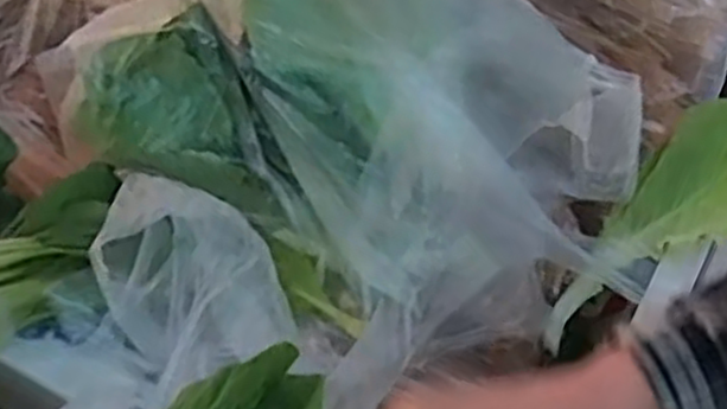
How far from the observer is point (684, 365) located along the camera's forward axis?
343 millimetres

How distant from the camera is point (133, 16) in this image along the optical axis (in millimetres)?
672

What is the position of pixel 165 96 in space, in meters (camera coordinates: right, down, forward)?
(-0.141, -0.078, 0.646)

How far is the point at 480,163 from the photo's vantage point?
624 mm

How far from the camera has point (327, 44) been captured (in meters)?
0.62

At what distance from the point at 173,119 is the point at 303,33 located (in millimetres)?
112

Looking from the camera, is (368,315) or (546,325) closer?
(368,315)

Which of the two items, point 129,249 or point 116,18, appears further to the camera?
point 116,18

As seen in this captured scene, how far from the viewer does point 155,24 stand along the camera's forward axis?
66.4cm

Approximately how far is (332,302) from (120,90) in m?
0.22

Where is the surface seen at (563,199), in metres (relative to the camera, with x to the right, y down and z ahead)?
(0.160, -0.004, 0.687)

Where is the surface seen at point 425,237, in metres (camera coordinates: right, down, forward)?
(0.043, 0.023, 0.608)

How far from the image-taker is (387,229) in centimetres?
60.7

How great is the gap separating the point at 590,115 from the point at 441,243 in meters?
0.13

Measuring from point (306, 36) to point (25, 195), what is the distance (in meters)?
0.26

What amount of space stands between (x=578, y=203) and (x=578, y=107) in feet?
0.44

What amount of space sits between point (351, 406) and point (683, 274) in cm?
26.7

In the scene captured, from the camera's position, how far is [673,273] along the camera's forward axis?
63.5cm

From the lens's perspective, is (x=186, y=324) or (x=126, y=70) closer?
(x=186, y=324)

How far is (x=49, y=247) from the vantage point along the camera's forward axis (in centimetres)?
60.6

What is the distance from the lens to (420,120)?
636 millimetres
